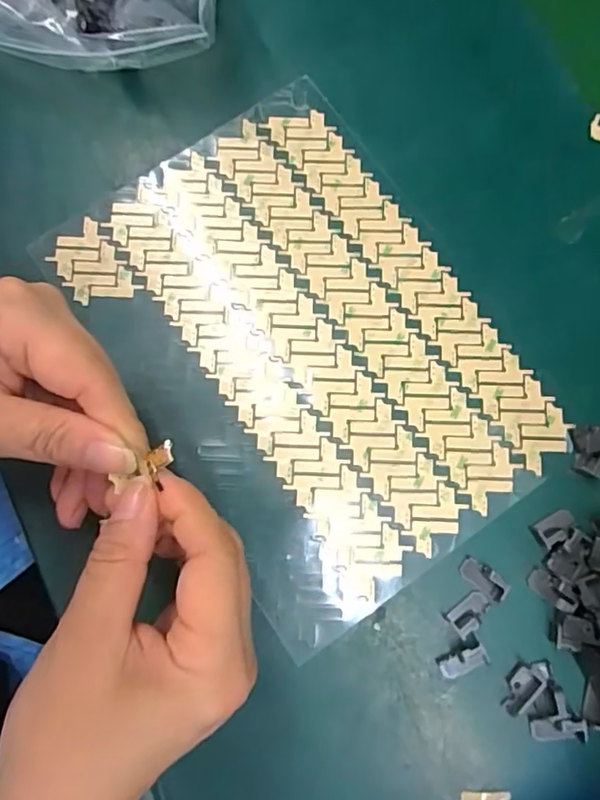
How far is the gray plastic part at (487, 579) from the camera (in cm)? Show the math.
Endpoints: (460, 564), (507, 594)
True size ≈ 2.5 cm
Size in the image = sqrt((507 - 460)^2 + (594 - 564)^2) = 56 px
Focal length ≈ 570 px
Distance from the camera = focal length * true size / size in the image = 570 * 2.5 / 56 = 25.4 cm
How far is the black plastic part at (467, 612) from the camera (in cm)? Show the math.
Endpoints: (453, 629), (487, 599)
True size ≈ 2.1 cm
Size in the image = sqrt((487 - 453)^2 + (629 - 599)^2) = 45 px
Distance from the camera = focal length * true size / size in the image = 570 * 2.1 / 45 = 26.6 cm
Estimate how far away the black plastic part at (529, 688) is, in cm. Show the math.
Endpoints: (545, 660), (506, 711)
True size ≈ 2.8 cm
Size in the image = sqrt((545 - 506)^2 + (711 - 660)^2) = 64 px
Distance from the camera = focal length * true size / size in the image = 570 * 2.8 / 64 = 24.9 cm
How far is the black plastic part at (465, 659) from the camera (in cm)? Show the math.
Endpoints: (439, 671), (486, 652)
True size ≈ 2.3 cm
Size in the image = sqrt((486 - 439)^2 + (671 - 652)^2) = 51 px
Distance from the camera = focal length * true size / size in the image = 570 * 2.3 / 51 = 25.7 cm
